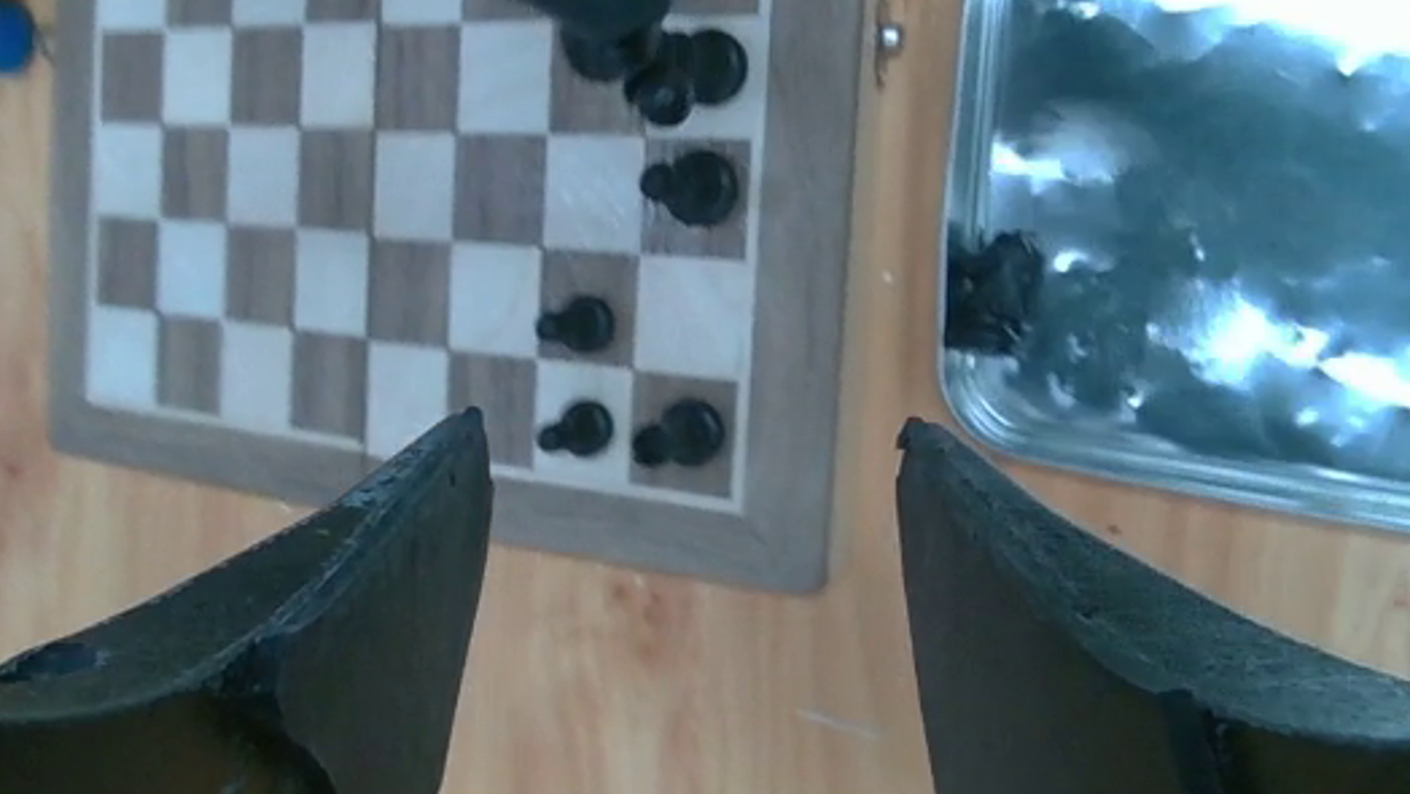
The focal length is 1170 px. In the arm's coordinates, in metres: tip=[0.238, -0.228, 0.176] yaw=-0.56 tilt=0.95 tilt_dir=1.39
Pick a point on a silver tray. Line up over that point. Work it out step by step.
Silver tray: pixel (1392, 111)
Spot straight below the gripper: (977, 363)
Gap right in the picture ≈ 0.088 m
Gap up in the picture ≈ 0.059 m
Picture right, in the arm's axes = (cos(yaw), sin(yaw)) = (cos(-0.56), sin(-0.56)) = (0.847, -0.531)
Picture up, in the arm's axes = (-sin(yaw), cos(yaw)) = (0.531, 0.847)
Move = gap right · picture right + gap up · picture up = 0.088 · (0.847, -0.531) + 0.059 · (0.531, 0.847) = (0.106, 0.003) m
New position = tip + move = (0.238, -0.228) + (0.106, 0.003) = (0.344, -0.225) m
Length of the move = √(0.106² + 0.003²) = 0.106 m
Lined up before moving (within 0.02 m)? 0.106 ≥ 0.02, so no
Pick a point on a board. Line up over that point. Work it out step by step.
Board: pixel (345, 170)
Spot straight below the gripper: (977, 363)
Gap right in the picture ≈ -0.183 m
Gap up in the picture ≈ 0.049 m
Picture right, in the arm's axes = (cos(yaw), sin(yaw)) = (cos(-0.56), sin(-0.56)) = (0.847, -0.531)
Picture up, in the arm's axes = (-sin(yaw), cos(yaw)) = (0.531, 0.847)
Move = gap right · picture right + gap up · picture up = -0.183 · (0.847, -0.531) + 0.049 · (0.531, 0.847) = (-0.129, 0.139) m
New position = tip + move = (0.238, -0.228) + (-0.129, 0.139) = (0.109, -0.089) m
Length of the move = √((-0.129)² + 0.139²) = 0.190 m
Lined up before moving (within 0.02 m)? 0.190 ≥ 0.02, so no
